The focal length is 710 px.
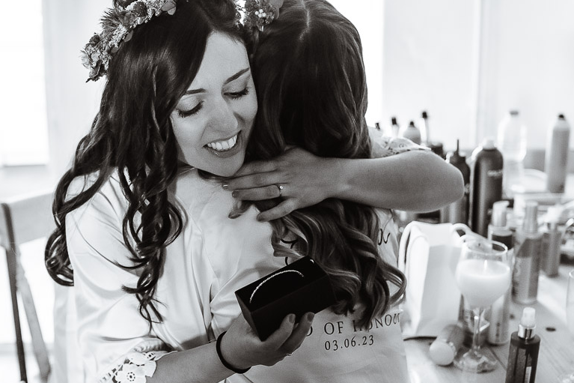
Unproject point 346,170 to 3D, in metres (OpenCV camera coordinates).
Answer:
(0.10, -0.04, 1.22)

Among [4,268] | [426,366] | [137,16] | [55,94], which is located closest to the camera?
[137,16]

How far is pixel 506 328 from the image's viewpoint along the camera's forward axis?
4.63 feet

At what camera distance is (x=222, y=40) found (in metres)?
1.10

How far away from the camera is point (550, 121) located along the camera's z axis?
3.04m

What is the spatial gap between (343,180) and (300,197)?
0.09 m

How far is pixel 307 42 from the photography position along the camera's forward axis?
46.2 inches

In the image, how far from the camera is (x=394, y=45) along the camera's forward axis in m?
2.99

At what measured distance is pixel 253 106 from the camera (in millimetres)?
1149

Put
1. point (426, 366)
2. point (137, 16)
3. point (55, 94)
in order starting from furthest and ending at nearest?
point (55, 94) > point (426, 366) > point (137, 16)

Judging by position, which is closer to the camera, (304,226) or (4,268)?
(304,226)

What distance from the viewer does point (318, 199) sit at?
119cm

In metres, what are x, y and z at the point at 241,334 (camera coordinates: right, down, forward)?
(-0.06, 0.20, 0.98)

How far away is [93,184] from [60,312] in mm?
575

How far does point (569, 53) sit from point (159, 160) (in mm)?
2370

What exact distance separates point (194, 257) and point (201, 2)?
406mm

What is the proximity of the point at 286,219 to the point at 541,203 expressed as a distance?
48.8 inches

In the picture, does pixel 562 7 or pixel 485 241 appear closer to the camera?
pixel 485 241

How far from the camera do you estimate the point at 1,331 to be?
122 inches

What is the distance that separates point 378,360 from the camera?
3.99ft

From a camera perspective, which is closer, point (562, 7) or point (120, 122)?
point (120, 122)

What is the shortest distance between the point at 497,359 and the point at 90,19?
81.5 inches

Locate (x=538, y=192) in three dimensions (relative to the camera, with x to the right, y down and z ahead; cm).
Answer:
(79, 0, 230)
